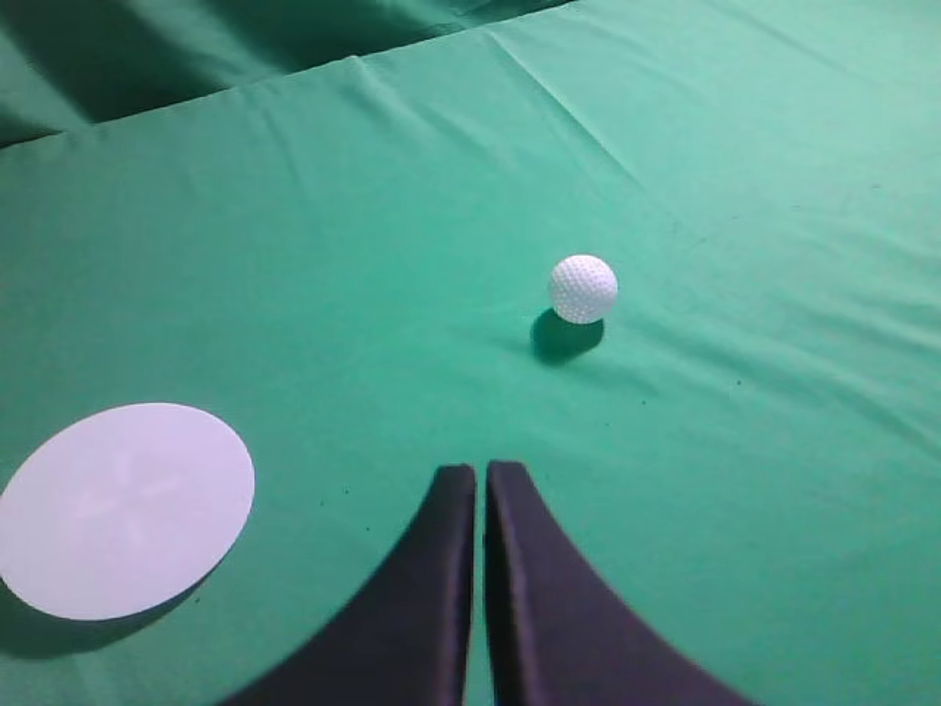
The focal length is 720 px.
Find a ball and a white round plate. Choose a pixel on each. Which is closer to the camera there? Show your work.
Ball: at (582, 286), depth: about 40.2 cm
White round plate: at (125, 508), depth: about 35.6 cm
Depths: 35.6 < 40.2
Answer: white round plate
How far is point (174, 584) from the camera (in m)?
0.330
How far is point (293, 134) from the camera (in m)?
0.597
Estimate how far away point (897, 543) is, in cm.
32.7
